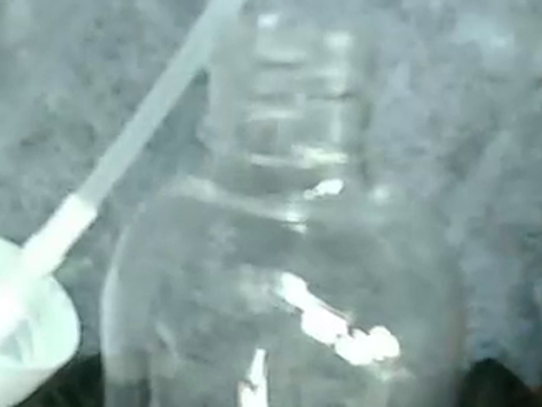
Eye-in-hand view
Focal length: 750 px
The depth of pixel (60, 102) is 9 cm.
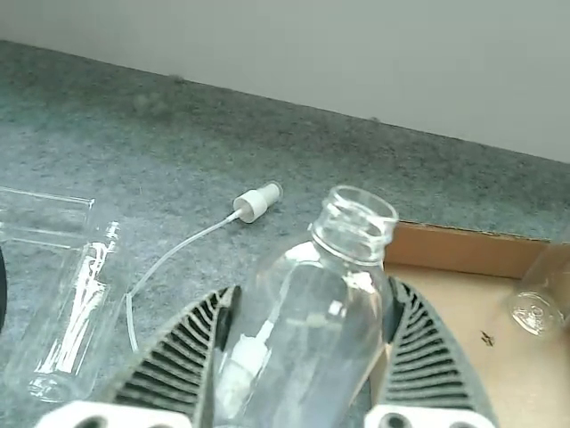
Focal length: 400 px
The depth of pixel (13, 97) is 43 cm.
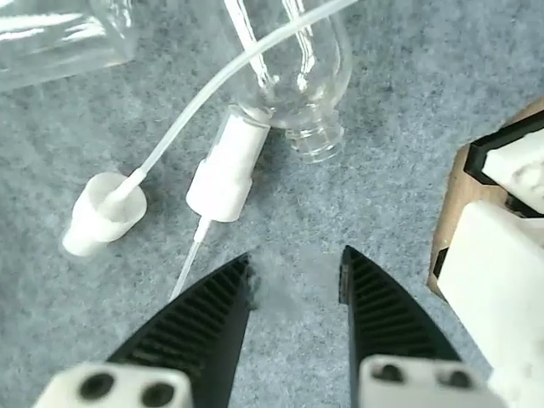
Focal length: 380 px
The depth of pixel (306, 240) is 18 cm.
